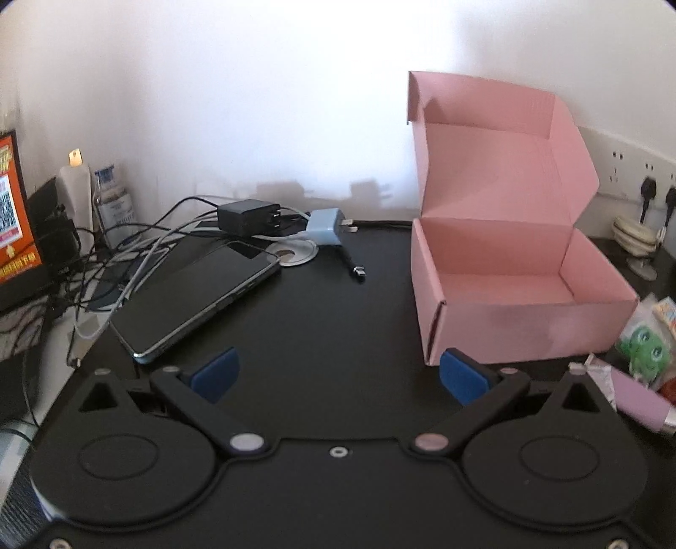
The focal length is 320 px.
Can you see a black charger? Return JSON.
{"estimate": true}
Could you tell me how far apart the smartphone @ (199, 302) and the spot at (366, 148) really are? (in millimeters) Return JSON.
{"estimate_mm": 271}
What distance is the spot at (417, 161) from the camera at? (in millimeters) Return JSON.
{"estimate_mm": 259}
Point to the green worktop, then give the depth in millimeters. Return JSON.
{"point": null, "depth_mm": null}
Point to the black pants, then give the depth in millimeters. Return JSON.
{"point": null, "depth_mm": null}
how far the spot at (460, 432) from the spot at (343, 266)
(in millimeters) Return JSON.
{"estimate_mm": 258}
Where in the image do you see the light blue plug adapter, and how far from the camera (in millimeters)? Return JSON.
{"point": [328, 226], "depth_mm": 315}
